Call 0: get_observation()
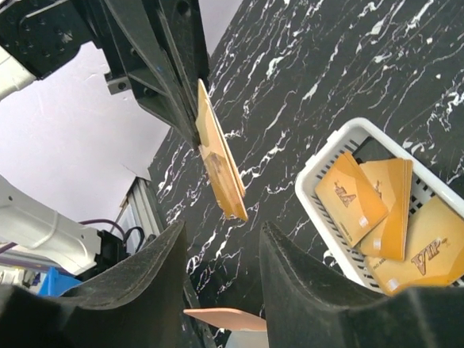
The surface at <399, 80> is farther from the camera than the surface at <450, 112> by 0.055 metres.
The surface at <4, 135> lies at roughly 0.718 metres from the camera.
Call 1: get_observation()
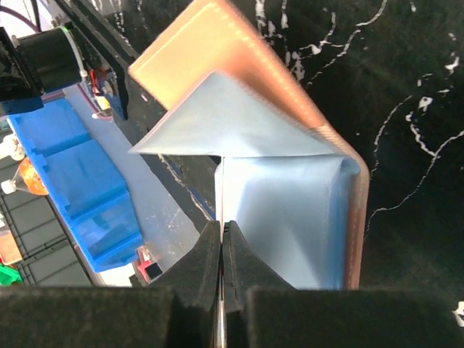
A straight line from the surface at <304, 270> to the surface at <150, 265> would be 0.651 metres long.
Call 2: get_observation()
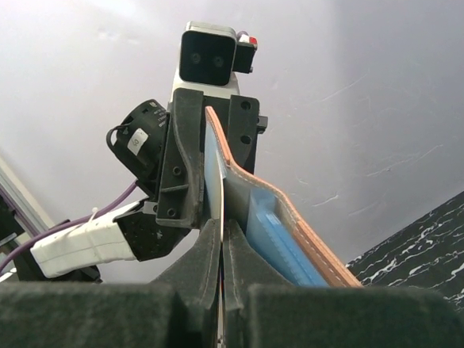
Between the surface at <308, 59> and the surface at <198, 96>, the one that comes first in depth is the surface at <198, 96>.
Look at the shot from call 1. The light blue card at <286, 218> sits 0.147 metres from the camera.
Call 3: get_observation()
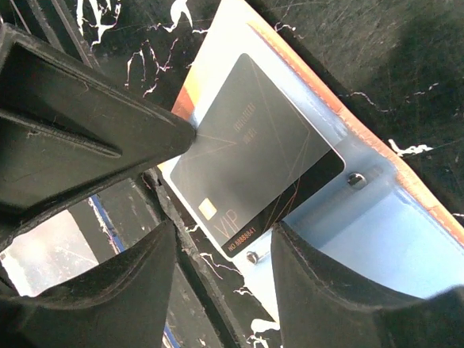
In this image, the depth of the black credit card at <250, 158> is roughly 0.142 metres.
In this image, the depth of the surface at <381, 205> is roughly 0.120 metres.
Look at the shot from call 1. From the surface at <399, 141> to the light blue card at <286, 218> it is 0.054 metres.
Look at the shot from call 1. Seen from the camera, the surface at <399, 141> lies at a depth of 0.119 metres.
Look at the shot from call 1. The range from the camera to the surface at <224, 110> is 0.125 metres.
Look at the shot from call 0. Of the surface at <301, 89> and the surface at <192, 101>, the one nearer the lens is the surface at <192, 101>.
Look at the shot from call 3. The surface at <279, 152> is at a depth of 0.133 metres.
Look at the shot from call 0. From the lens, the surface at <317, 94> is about 0.471 metres away.
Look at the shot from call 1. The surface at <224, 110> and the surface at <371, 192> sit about 0.068 metres from each other.
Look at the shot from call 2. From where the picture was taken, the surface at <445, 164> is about 0.724 metres away.
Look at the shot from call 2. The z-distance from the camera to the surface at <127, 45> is 0.724 metres.
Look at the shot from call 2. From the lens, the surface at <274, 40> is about 0.704 metres away.
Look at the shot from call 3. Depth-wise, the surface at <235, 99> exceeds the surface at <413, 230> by 0.021 metres.
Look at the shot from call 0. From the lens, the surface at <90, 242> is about 0.532 metres away.
